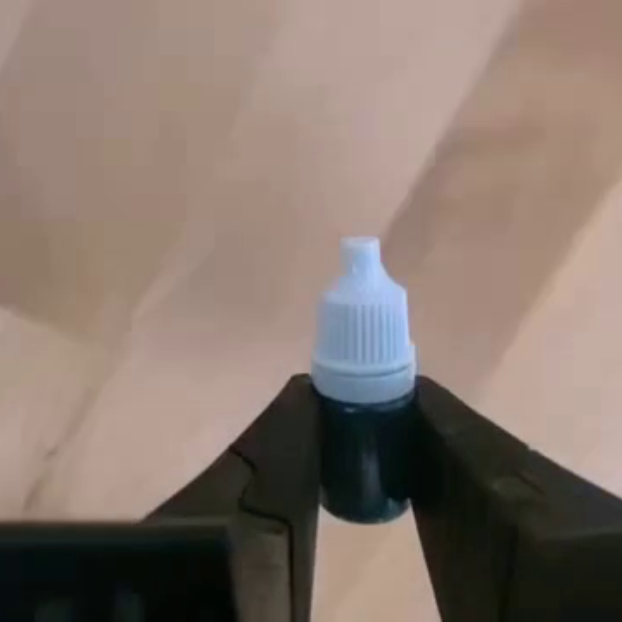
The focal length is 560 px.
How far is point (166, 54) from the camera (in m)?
0.123
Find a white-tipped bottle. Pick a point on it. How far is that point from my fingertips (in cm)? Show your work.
Where the fingertips would meet: pixel (351, 400), depth ≈ 10.9 cm
White-tipped bottle: pixel (363, 355), depth ≈ 9.3 cm
Forward = object depth - fingertip depth = 9.3 - 10.9 = -1.6 cm
Right of the fingertips ≈ 0.1 cm
Down from the fingertips ≈ -1.0 cm
Straight-line distance = √(forward² + right² + down²) = √((-1.6)² + 0.1² + (-1.0)²) = 1.9 cm
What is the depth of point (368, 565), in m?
0.171
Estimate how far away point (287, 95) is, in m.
0.130
